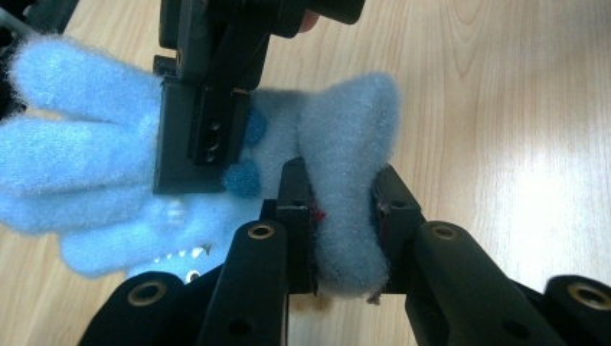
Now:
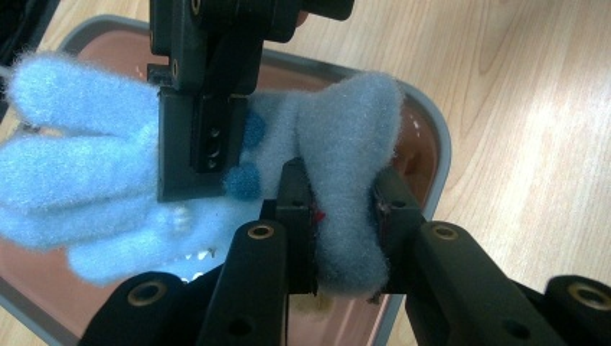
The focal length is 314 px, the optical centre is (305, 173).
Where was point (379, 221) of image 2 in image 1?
on the gripper
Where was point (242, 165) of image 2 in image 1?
moved
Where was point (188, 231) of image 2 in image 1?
moved
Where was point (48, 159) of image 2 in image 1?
moved
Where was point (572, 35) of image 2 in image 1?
hidden
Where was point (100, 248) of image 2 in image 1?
moved
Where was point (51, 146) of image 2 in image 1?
moved
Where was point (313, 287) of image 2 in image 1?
on the gripper
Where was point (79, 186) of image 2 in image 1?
moved
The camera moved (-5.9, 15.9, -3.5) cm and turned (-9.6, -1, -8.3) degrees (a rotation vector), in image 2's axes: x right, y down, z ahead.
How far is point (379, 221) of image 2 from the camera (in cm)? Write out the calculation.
In image 1: it moves with the camera, so can't triangulate
Depth ≈ 7.8 cm
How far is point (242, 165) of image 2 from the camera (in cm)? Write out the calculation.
In image 1: it moved, so can't triangulate
Depth ≈ 9.4 cm
